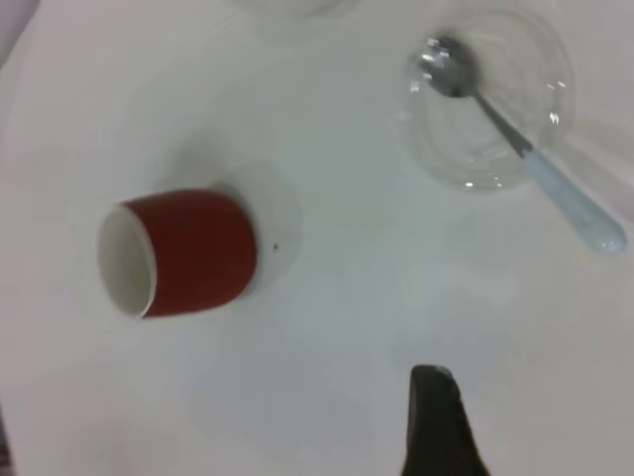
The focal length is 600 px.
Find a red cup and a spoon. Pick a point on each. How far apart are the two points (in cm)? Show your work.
Red cup: at (176, 250), depth ~ 39.7 cm
Spoon: at (448, 64), depth ~ 31.2 cm
Gap in the image plane ~ 18.6 cm
Depth gap = 39.7 - 31.2 = 8.5 cm
Straight-line distance = sqrt(gap in the image plane**2 + depth gap**2) = sqrt(18.6**2 + 8.5**2) = 20.5 cm
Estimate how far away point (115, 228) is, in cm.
42.9
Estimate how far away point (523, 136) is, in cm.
29.6
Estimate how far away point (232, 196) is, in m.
0.462
